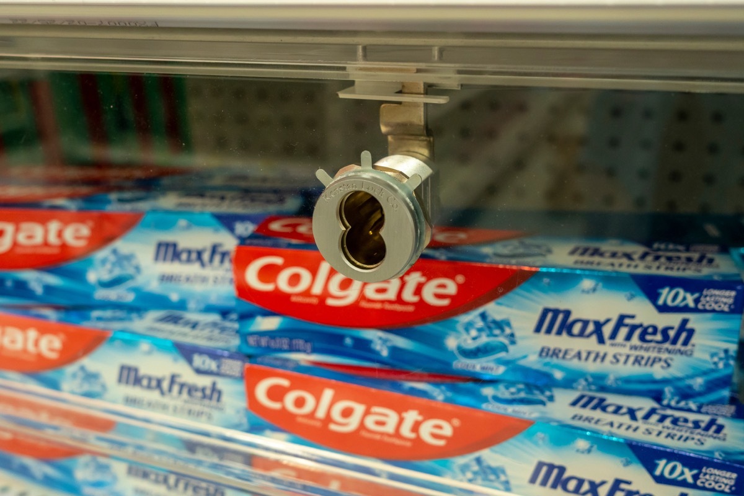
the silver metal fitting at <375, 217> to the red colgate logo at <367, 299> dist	78 mm
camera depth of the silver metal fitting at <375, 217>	306 mm
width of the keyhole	13 mm
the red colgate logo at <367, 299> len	123 mm
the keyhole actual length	26 mm
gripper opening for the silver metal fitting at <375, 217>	43 mm
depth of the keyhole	305 mm
